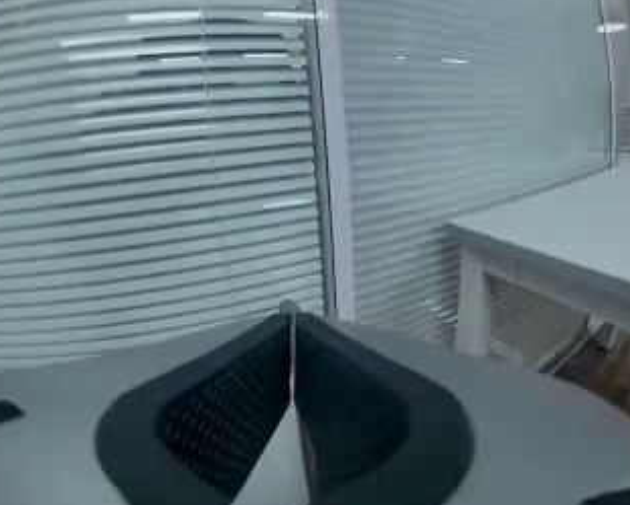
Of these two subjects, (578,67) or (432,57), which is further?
(578,67)

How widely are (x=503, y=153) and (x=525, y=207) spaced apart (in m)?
0.114

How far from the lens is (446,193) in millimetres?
500

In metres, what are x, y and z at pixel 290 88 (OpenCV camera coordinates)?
(-0.031, -0.213, 0.359)

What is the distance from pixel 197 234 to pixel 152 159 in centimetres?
11.2

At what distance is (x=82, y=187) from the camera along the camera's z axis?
313 millimetres

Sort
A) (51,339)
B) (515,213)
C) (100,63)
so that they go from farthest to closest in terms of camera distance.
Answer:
1. (515,213)
2. (51,339)
3. (100,63)

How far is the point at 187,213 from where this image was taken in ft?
1.218

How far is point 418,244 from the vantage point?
51.6 centimetres

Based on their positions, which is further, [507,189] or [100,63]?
[507,189]

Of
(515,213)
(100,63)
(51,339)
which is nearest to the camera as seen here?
(100,63)

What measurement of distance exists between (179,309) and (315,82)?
364 mm

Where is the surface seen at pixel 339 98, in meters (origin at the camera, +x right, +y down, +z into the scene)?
(0.035, -0.205, 0.374)

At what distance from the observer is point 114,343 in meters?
0.392

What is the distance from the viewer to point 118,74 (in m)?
0.282

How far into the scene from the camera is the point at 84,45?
0.833 feet

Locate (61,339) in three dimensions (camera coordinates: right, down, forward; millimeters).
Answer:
(-349, 142, 363)

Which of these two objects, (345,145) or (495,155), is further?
(495,155)

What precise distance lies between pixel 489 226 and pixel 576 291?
0.166 m

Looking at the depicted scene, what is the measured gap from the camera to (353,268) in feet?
1.594

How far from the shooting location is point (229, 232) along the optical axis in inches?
15.74

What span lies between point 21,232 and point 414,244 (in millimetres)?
581

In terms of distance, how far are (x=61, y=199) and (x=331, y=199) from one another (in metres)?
0.354
